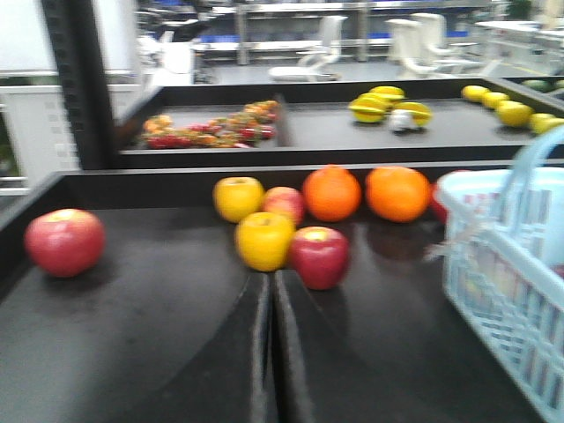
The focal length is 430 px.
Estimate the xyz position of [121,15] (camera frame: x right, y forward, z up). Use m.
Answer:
(-0.459, 1.355, 0.564)

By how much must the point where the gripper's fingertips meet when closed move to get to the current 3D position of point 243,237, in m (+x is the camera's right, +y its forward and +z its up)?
(-0.036, 0.474, -0.025)

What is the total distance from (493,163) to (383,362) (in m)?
0.497

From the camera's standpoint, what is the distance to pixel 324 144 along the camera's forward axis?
43.41 inches

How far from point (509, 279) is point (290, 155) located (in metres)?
0.547

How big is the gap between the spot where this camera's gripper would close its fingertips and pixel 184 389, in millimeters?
56

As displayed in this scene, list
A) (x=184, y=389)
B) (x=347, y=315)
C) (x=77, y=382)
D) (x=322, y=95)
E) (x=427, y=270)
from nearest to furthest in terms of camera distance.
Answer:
1. (x=184, y=389)
2. (x=77, y=382)
3. (x=347, y=315)
4. (x=427, y=270)
5. (x=322, y=95)

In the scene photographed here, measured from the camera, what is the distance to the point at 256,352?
3.06 inches

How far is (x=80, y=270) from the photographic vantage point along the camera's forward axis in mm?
592

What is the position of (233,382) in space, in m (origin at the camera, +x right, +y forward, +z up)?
(-0.006, 0.068, -0.029)

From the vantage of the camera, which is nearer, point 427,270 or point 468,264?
point 468,264

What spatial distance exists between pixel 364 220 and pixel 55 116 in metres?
1.271

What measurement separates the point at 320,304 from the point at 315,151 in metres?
0.415

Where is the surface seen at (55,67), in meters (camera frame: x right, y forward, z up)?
(-0.378, 0.778, 0.231)

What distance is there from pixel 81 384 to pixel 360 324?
304 millimetres

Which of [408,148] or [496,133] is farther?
[496,133]

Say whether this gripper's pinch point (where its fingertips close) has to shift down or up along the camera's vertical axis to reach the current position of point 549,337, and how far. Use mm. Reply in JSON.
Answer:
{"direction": "down", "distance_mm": 85}

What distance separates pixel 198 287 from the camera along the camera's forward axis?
0.575 meters

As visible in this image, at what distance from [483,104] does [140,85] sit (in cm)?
113.4

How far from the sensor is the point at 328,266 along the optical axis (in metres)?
0.540

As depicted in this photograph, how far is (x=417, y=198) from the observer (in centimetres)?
70.4

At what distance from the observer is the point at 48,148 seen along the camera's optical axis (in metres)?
1.611

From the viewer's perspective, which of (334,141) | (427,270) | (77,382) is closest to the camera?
(77,382)

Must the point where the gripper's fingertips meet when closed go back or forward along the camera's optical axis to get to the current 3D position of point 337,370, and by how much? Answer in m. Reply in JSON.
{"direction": "back", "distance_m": 0.049}

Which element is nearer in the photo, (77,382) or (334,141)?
(77,382)

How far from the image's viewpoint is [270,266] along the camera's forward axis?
597mm

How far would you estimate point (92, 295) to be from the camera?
0.561 meters
